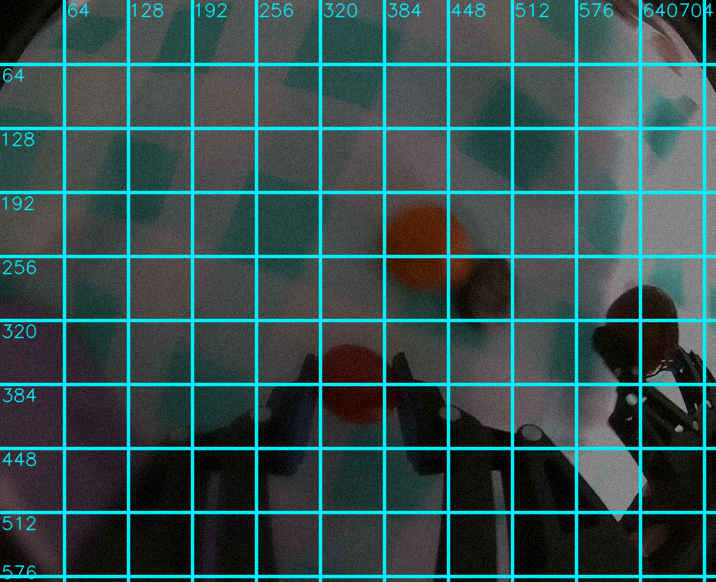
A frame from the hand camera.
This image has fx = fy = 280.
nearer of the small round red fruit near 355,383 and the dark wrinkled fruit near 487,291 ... The small round red fruit.
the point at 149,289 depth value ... 139 millimetres.
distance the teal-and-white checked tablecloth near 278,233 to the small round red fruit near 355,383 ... 95 millimetres.
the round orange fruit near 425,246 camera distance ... 116 millimetres.
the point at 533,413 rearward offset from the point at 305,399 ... 50 millimetres.
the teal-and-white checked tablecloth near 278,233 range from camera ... 150 millimetres.
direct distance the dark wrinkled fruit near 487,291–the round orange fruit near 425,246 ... 41 millimetres.
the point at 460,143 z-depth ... 130 millimetres.
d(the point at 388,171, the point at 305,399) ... 123 millimetres.
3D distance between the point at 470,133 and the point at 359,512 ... 224 millimetres.
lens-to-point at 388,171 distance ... 143 millimetres.
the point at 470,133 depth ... 125 millimetres.
